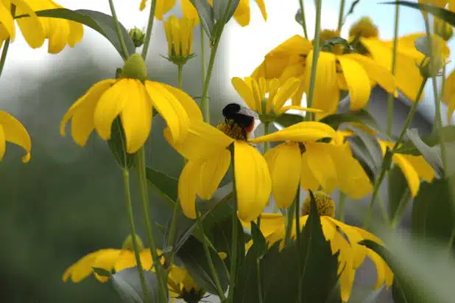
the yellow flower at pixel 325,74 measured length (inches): 3.2
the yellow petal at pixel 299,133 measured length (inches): 1.7
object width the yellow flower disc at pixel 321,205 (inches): 0.8
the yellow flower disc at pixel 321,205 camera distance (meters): 0.648
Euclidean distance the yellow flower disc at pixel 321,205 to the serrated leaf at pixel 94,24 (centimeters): 21.5
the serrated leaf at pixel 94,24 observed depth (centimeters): 51.4
